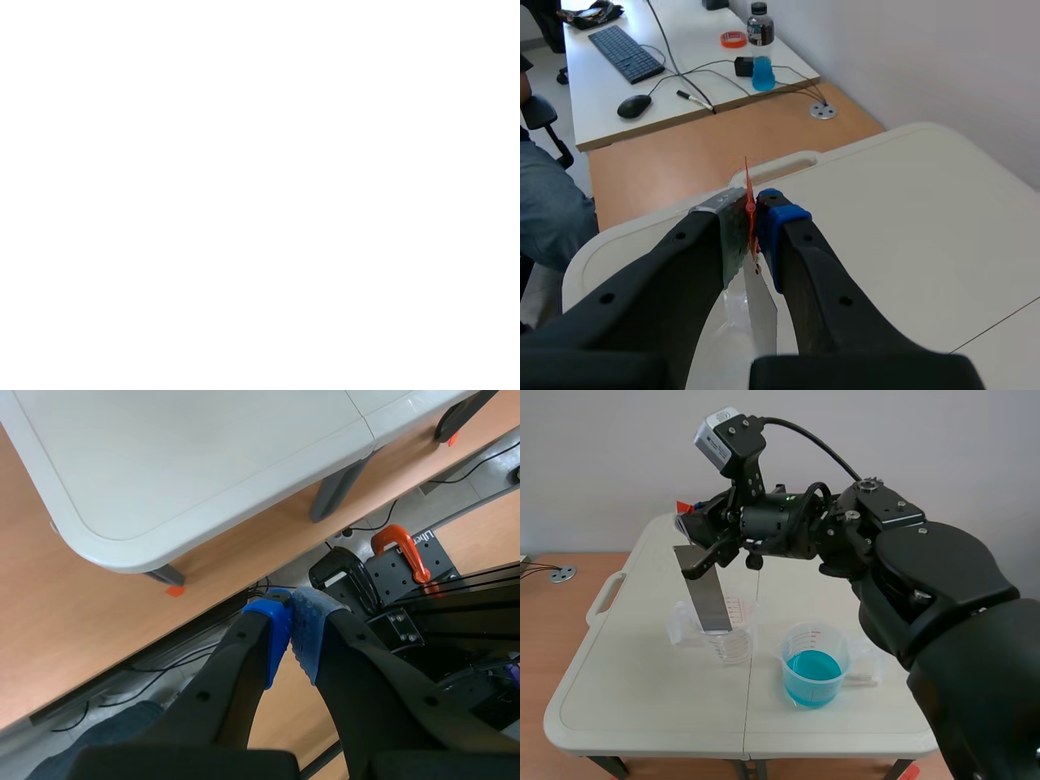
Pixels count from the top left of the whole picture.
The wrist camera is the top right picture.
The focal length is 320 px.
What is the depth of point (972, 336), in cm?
28.4
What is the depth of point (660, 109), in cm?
87.5
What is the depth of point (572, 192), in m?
0.945
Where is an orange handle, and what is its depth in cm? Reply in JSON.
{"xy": [749, 213], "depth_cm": 12.5}
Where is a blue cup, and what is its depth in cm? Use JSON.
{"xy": [762, 75], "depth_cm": 91.9}
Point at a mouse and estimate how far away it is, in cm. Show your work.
Location: (635, 106)
Opposite edges: (627, 99), (642, 113)
Size in the image = sqrt((642 - 627)^2 + (113 - 99)^2) = 21 px
Actual size ≈ 5.5 cm
Depth = focal length * actual size / size in the image = 320 * 5.5 / 21 = 83.8 cm
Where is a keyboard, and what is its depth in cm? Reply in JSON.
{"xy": [627, 50], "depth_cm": 106.8}
